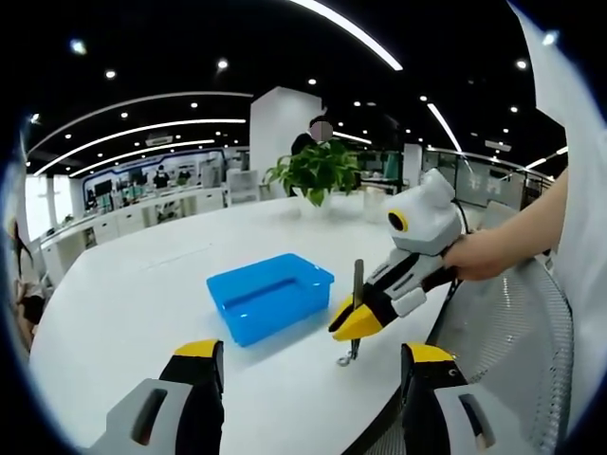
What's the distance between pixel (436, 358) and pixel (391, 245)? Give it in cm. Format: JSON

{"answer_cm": 50.7}

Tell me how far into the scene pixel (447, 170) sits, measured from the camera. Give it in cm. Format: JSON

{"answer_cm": 421.2}

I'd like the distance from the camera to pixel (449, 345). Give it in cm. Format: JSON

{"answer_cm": 20.5}

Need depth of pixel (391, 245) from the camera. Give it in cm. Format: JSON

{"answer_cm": 55.5}

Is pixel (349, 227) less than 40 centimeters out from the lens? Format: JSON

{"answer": false}

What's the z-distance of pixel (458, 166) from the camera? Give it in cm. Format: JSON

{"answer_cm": 396.1}

